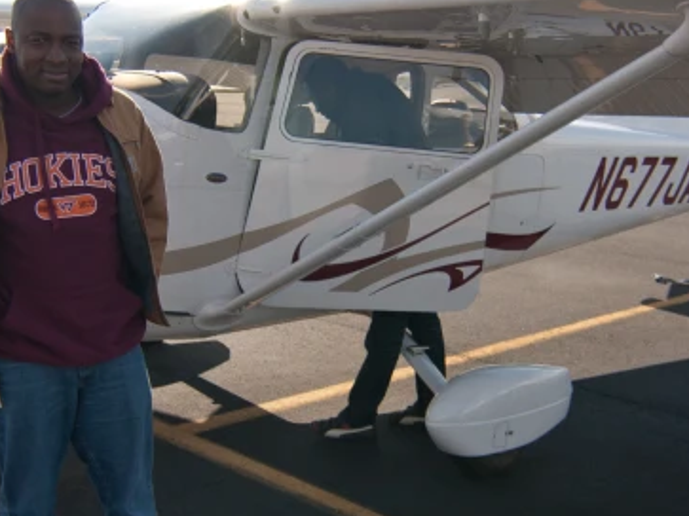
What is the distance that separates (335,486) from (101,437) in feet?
5.77

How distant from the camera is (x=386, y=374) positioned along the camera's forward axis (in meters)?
4.95

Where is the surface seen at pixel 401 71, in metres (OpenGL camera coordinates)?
(0.26, 0.86, -4.80)

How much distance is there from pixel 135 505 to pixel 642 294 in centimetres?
614

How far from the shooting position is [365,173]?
4.67 m

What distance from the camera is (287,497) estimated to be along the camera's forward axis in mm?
4308

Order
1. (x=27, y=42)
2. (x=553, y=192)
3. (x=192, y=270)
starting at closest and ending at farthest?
(x=27, y=42) → (x=192, y=270) → (x=553, y=192)

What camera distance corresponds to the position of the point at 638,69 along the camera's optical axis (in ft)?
11.6

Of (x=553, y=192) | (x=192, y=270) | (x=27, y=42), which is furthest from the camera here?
(x=553, y=192)

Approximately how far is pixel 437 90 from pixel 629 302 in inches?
149

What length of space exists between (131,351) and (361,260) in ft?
6.73

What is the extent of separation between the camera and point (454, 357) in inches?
257

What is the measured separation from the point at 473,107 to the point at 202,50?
4.35ft

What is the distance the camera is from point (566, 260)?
9.73 metres

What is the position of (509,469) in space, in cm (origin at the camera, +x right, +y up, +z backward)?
(72, -92, -456)

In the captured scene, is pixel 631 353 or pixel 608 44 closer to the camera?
pixel 608 44

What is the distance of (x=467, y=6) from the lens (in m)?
3.96

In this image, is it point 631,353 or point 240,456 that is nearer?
point 240,456

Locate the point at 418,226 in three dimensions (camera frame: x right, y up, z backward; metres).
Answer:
(0.34, 0.15, -4.86)

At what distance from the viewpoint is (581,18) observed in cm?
411

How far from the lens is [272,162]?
4561mm

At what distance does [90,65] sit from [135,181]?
333 mm

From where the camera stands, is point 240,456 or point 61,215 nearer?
point 61,215
